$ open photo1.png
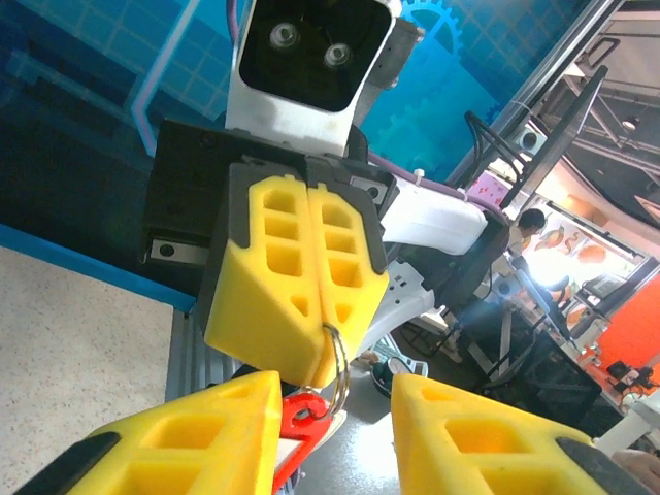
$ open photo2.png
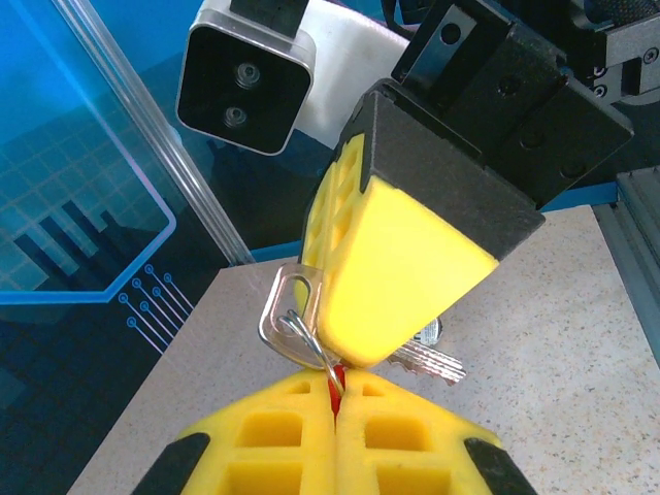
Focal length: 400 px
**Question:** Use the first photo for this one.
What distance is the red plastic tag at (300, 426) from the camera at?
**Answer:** approx. 10.0cm

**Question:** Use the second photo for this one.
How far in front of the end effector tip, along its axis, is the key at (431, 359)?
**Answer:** approx. 1.1cm

